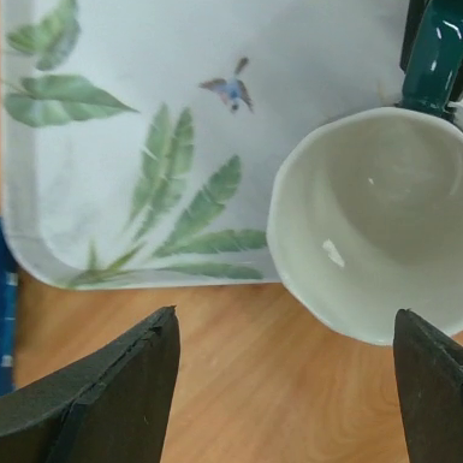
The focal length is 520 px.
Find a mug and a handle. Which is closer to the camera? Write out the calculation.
Mug: pixel (395, 229), depth ≈ 18.7 cm
Handle: pixel (455, 1), depth ≈ 15.5 cm
Comparison: 15.5 < 18.7
Closer: handle
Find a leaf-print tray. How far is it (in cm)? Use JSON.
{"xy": [179, 66], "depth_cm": 29.6}
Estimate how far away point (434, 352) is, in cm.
11.0
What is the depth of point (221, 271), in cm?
28.8
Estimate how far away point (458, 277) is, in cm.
17.6
